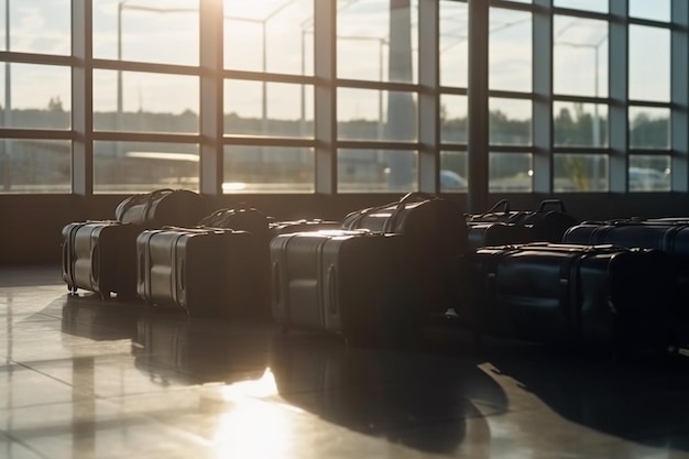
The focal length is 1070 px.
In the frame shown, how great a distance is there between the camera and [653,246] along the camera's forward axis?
7.69m

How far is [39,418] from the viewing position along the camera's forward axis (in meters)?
4.88

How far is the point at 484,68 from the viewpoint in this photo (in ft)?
48.5

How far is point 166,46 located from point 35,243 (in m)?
4.14

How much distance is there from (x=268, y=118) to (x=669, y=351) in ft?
42.9

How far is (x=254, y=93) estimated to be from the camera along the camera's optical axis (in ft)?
63.3

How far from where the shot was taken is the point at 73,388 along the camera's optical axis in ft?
18.8

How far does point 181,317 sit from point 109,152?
8.91 meters

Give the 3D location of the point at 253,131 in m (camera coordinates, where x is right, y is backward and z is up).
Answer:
(-1.63, -19.17, 1.76)

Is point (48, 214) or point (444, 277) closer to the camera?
point (444, 277)

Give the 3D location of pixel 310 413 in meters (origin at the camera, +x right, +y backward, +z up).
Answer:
(-0.16, -5.01, -0.86)

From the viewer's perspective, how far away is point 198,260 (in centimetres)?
925

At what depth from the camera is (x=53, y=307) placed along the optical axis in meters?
10.1

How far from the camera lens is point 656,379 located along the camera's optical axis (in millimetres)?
6035

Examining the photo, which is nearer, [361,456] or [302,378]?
[361,456]

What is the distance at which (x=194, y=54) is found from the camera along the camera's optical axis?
1862 centimetres

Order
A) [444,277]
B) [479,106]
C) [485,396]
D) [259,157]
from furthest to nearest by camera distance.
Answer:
[259,157] → [479,106] → [444,277] → [485,396]

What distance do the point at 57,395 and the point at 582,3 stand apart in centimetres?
1993

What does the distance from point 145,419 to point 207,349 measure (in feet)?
7.95

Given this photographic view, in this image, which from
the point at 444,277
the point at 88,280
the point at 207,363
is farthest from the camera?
the point at 88,280

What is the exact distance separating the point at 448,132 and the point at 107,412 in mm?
16938

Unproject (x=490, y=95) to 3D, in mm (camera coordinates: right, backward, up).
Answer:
(2989, -21859, 2752)

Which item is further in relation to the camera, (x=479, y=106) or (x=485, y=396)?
(x=479, y=106)
